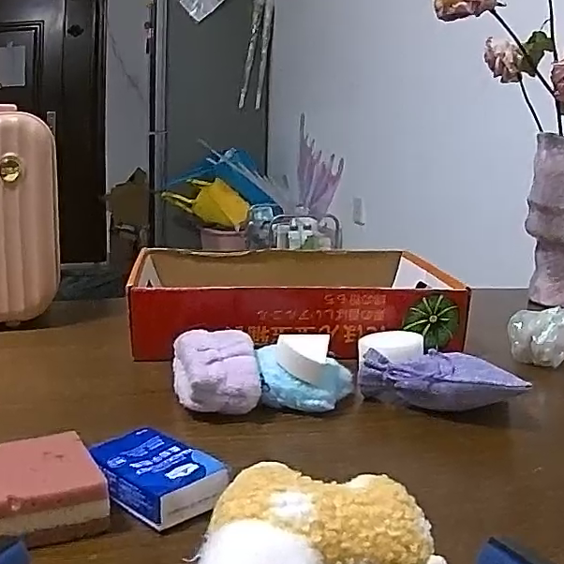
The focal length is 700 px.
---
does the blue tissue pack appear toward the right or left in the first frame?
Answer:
left
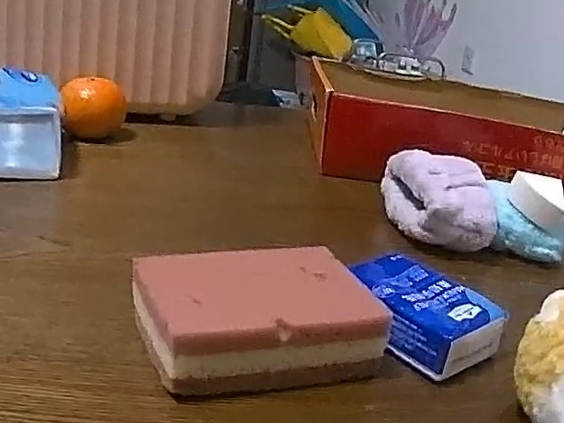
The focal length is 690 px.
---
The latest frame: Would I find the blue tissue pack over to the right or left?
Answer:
right
